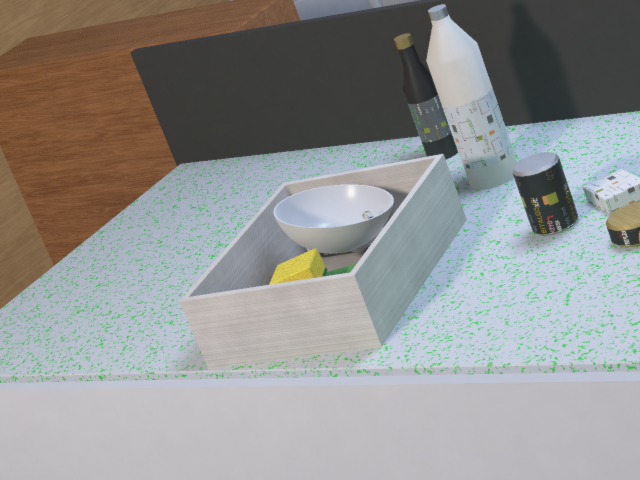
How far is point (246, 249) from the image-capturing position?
2.910 metres

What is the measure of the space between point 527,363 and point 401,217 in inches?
15.98

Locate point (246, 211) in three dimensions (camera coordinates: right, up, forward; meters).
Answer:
(-0.135, 0.052, 3.366)

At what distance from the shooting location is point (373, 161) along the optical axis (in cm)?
337.0

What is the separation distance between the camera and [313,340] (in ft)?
8.795

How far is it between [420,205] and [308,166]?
684 millimetres

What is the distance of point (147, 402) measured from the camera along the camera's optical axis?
252.7cm

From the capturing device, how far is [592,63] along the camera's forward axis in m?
3.129

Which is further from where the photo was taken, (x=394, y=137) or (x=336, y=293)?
(x=394, y=137)

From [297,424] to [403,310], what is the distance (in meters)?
0.387

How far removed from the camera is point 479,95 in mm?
2990

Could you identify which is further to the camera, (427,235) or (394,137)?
(394,137)

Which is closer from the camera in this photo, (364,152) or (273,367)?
(273,367)

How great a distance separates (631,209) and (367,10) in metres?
0.844

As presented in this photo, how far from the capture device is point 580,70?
10.329ft

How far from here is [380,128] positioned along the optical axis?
3.445 metres

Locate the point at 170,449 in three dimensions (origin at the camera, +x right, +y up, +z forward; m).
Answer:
(-0.209, -0.293, 2.552)
